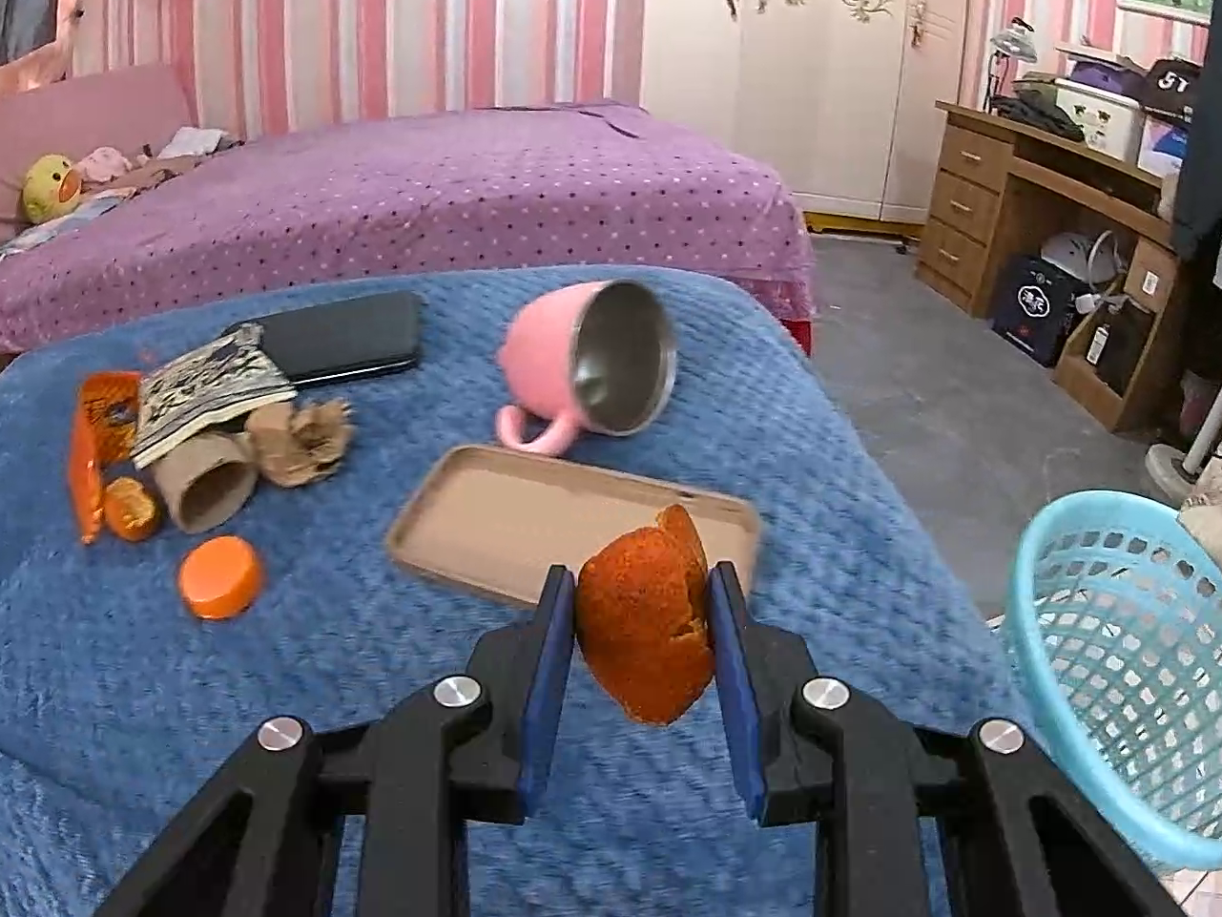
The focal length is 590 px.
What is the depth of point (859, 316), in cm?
175.4
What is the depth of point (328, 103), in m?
2.222
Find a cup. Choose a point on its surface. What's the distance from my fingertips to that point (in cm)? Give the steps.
Where the fingertips would meet: at (637, 592), depth ≈ 13.1 cm
Cup: at (562, 345), depth ≈ 26.5 cm
Ahead = object depth − fingertip depth = 26.5 − 13.1 = 13.4 cm
Right of the fingertips ≈ -3.4 cm
Down from the fingertips ≈ -7.7 cm
Straight-line distance = √(ahead² + right² + down²) = √(13.4² + (-3.4)² + (-7.7)²) = 15.8 cm
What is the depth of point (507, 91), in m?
2.426
